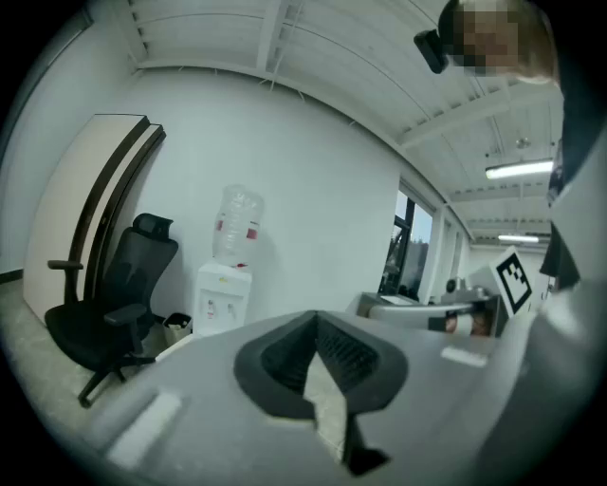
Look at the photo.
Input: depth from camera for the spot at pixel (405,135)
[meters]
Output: 1.33 metres.
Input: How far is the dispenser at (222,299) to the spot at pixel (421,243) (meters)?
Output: 3.24 metres.
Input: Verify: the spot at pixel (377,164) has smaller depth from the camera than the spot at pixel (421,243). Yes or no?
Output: Yes.
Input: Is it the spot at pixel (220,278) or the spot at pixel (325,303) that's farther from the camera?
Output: The spot at pixel (325,303).
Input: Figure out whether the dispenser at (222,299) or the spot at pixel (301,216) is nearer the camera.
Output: The dispenser at (222,299).
